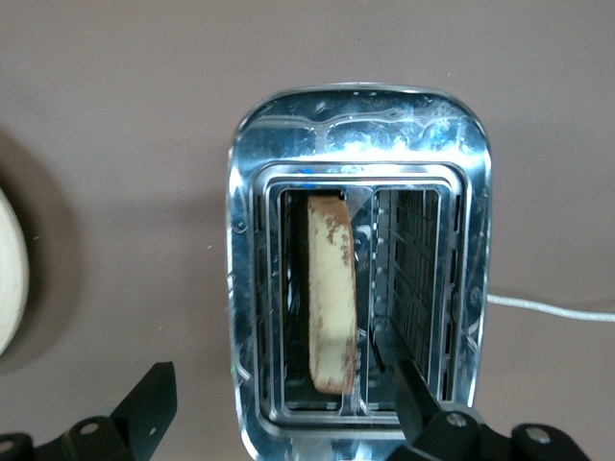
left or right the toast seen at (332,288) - right
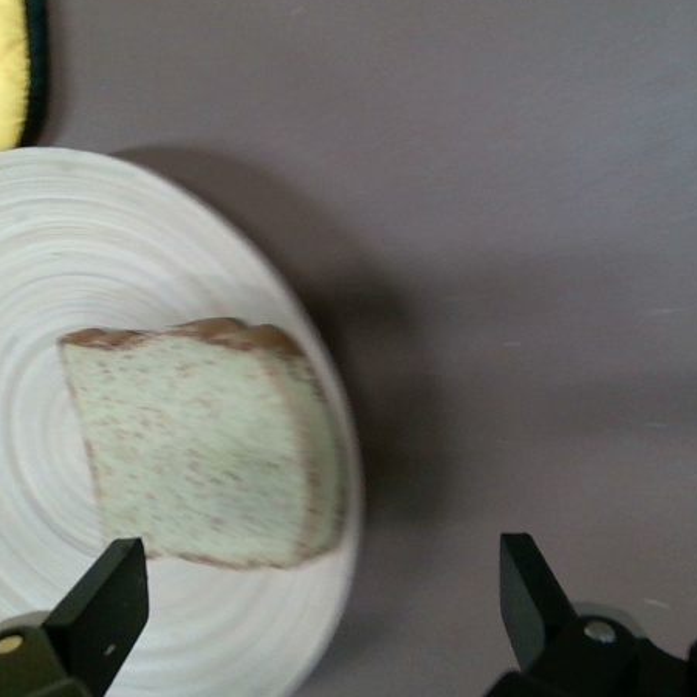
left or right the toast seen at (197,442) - left
